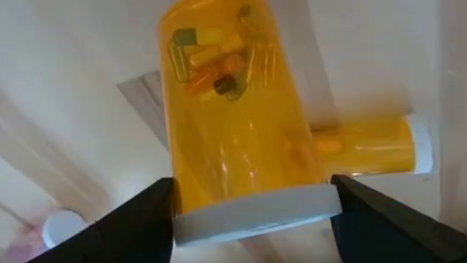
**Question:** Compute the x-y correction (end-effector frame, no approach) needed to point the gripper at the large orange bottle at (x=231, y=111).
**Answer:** 0.7 cm to the left and 2.7 cm up in the end effector's frame.

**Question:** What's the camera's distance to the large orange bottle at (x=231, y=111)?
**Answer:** The camera is 9.5 cm from the large orange bottle at (x=231, y=111).

